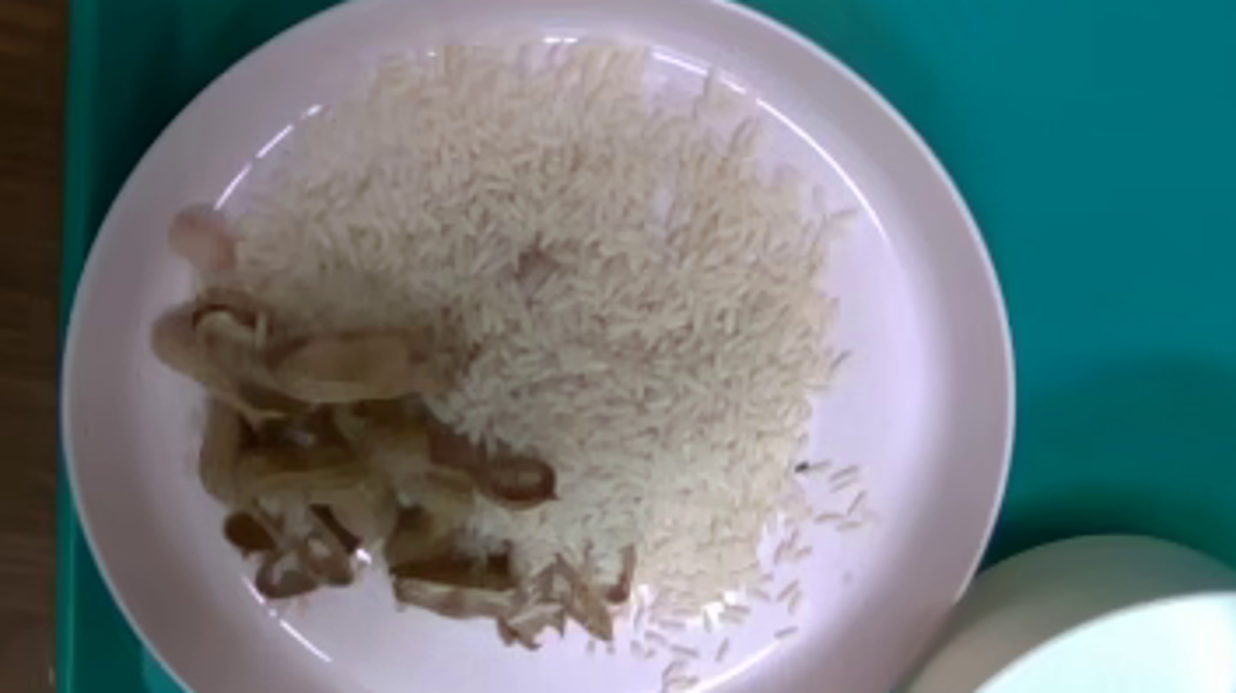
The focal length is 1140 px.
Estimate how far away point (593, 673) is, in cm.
26.3
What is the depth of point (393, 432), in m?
0.217
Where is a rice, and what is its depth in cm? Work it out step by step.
Pixel: (530, 204)
Edges: (385, 65), (780, 520)
Apparent size = sqrt((780 - 385)^2 + (520 - 65)^2) = 603 px
Physical size ≈ 12.1 cm
Distance = focal length * physical size / apparent size = 1140 * 12.1 / 603 = 22.9 cm
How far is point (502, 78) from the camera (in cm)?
20.5
